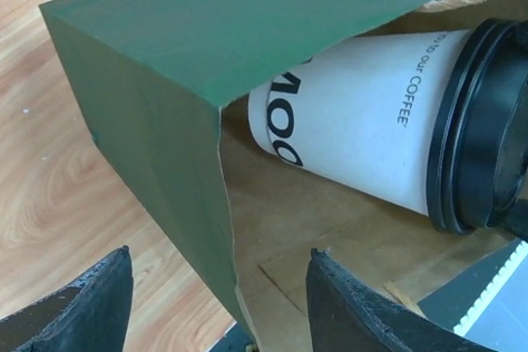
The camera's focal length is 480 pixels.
How far left or right should I steer the arm to line up with the black lid in cm?
Answer: 9.3 right
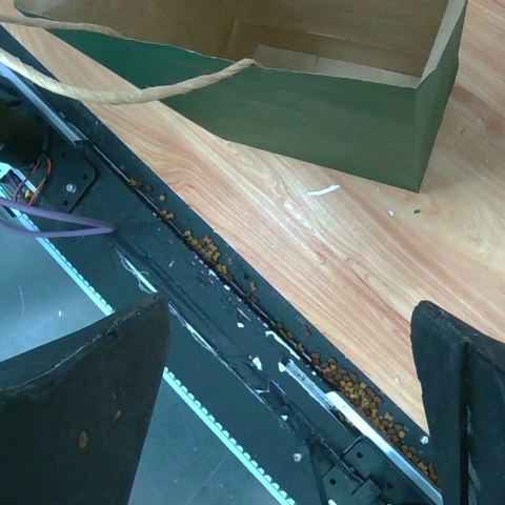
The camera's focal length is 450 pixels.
How far left or right should I steer the arm to line up with the bag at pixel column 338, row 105 in cm?
Answer: 2.2 right
